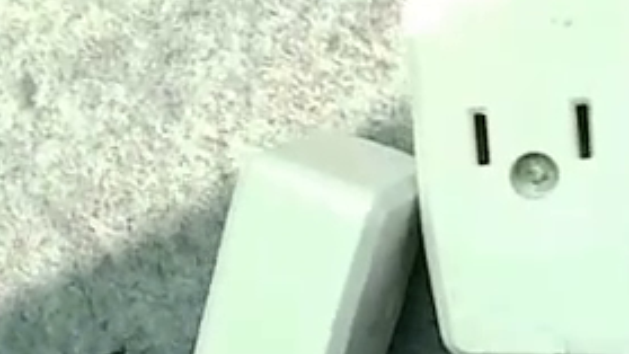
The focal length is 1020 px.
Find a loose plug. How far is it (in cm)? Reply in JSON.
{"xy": [291, 321], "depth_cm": 14.2}
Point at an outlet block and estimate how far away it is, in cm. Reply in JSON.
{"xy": [539, 161], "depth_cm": 12.7}
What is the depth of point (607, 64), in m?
0.121
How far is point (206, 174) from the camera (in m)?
0.169
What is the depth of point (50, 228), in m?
0.186
